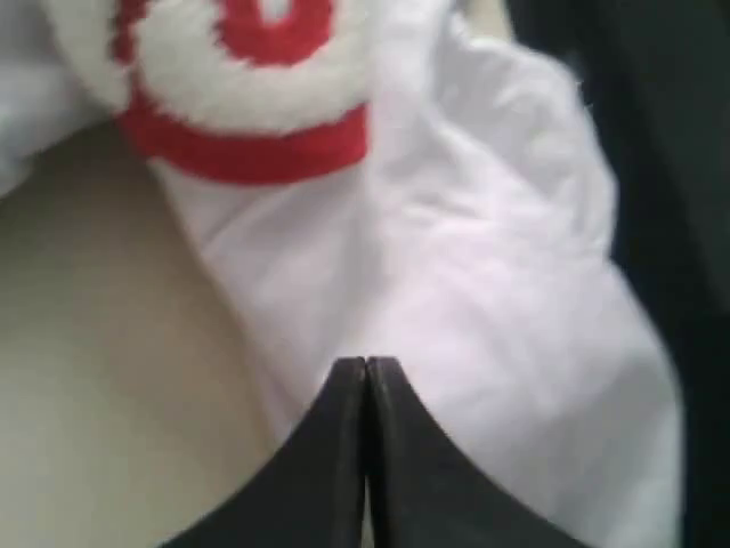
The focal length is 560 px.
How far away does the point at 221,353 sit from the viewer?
6.18 inches

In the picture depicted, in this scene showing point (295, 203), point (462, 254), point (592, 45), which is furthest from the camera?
point (592, 45)

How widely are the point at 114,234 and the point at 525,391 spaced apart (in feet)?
0.388

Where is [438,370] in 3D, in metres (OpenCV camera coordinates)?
(0.019, 0.030, 0.139)

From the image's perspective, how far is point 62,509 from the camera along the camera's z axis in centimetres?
13.0

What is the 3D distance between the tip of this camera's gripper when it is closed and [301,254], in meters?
0.039

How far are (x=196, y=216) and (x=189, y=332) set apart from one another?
3.7 cm

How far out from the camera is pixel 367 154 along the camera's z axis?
146 millimetres

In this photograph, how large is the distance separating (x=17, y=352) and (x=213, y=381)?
0.156 feet

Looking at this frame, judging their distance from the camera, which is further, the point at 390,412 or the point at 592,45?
the point at 592,45

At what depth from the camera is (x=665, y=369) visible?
0.159 metres

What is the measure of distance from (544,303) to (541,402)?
27 millimetres

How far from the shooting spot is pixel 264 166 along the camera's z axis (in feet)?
0.417

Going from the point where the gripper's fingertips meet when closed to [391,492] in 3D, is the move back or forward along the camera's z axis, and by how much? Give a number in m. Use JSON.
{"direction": "back", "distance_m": 0.050}

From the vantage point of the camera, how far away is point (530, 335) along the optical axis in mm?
147

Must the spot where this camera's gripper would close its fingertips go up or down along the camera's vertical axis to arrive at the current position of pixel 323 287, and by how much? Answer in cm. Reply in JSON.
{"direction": "up", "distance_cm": 2.2}

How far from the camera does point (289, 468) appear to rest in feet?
0.249

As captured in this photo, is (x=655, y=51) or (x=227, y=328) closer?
(x=227, y=328)

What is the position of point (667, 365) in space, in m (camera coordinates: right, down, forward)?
(0.086, 0.033, 0.160)

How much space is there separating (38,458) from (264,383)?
0.179 ft

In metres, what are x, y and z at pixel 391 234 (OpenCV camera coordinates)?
(0.008, -0.004, 0.152)

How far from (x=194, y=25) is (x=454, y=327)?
0.093 m

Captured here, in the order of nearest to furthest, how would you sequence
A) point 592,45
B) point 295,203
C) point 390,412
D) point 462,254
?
point 390,412
point 295,203
point 462,254
point 592,45

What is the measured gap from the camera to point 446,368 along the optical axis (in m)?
0.140

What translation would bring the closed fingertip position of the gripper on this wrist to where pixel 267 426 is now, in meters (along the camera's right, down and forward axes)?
(-0.028, 0.017, 0.035)

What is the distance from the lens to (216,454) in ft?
0.482
